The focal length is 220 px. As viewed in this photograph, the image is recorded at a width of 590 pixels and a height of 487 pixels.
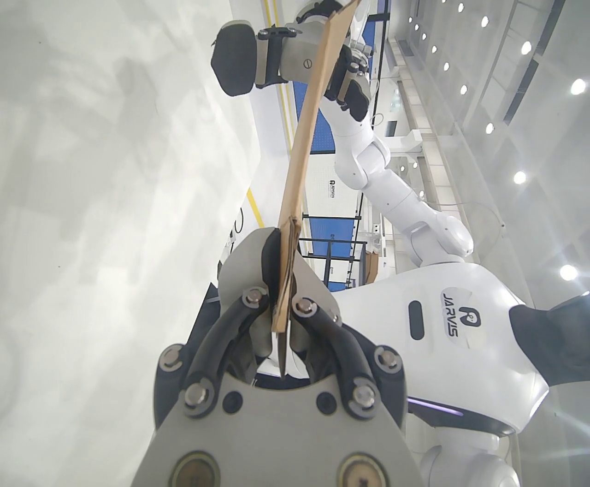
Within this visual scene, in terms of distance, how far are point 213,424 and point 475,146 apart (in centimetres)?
591.7

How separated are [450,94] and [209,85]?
6.46m

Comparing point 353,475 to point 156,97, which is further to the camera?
point 156,97

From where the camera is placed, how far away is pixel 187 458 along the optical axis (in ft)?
0.15

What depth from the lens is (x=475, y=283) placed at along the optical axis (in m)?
0.38

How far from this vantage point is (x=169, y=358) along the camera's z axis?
0.233 ft

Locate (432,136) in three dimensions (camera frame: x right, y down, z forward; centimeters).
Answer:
(355.5, -261.3, 503.0)

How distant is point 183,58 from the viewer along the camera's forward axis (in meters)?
0.32

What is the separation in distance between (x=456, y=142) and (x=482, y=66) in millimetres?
1414

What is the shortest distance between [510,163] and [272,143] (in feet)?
13.38

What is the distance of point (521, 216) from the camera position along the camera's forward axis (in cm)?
331.6

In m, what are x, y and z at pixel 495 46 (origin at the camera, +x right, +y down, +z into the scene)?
(3.704, -3.476, 3.309)

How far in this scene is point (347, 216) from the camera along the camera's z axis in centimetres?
394.3

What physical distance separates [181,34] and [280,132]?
105.95 inches

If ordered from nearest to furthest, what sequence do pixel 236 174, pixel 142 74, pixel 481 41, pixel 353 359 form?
pixel 353 359 → pixel 142 74 → pixel 236 174 → pixel 481 41

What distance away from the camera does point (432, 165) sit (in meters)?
4.91

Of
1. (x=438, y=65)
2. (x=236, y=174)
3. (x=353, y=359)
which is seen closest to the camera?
(x=353, y=359)

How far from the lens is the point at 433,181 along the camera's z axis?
484.4 centimetres

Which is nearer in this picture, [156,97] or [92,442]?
[92,442]

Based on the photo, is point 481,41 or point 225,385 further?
point 481,41

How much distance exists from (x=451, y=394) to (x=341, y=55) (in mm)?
464

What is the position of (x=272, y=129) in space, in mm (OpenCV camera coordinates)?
(-108, -1324, 2454)

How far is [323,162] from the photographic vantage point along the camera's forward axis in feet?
11.38
